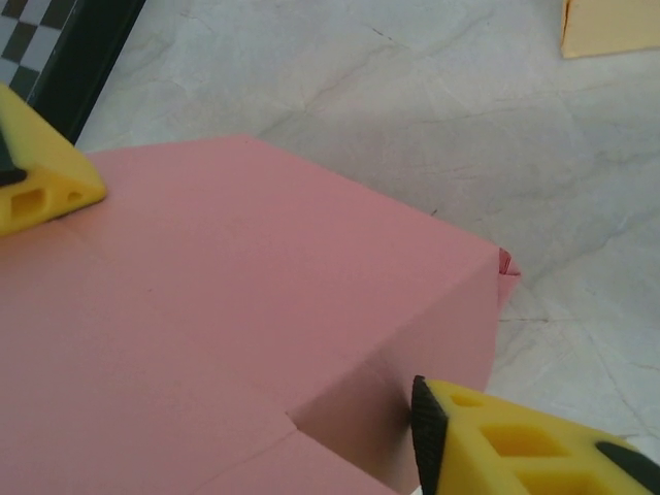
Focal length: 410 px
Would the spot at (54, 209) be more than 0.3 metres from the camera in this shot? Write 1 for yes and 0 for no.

0

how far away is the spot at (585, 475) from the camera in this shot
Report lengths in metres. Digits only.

0.056

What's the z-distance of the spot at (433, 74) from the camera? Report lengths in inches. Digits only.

9.4

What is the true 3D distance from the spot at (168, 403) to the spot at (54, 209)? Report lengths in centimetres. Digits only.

7.8

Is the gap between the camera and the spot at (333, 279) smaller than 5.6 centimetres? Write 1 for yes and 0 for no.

0

